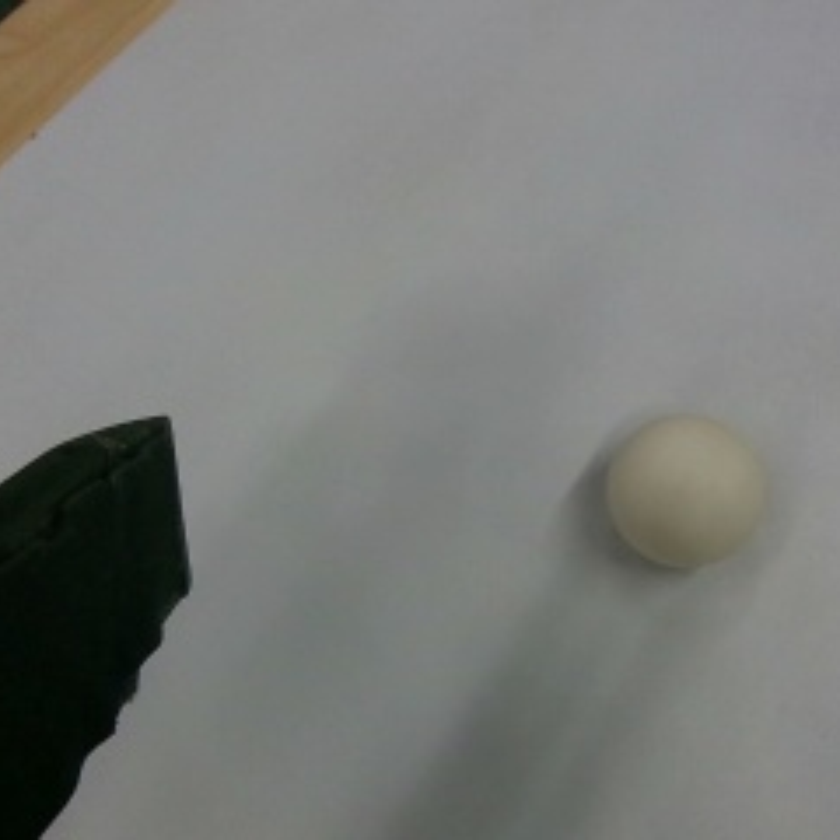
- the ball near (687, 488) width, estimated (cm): 4.0
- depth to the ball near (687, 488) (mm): 184
